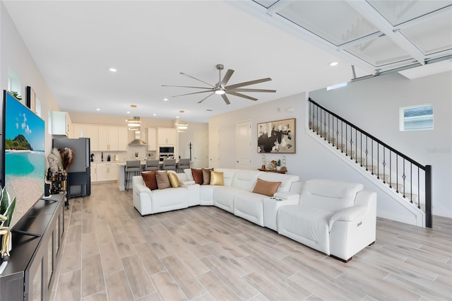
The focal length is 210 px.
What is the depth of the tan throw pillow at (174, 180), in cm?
482.8
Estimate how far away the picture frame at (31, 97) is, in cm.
291.2
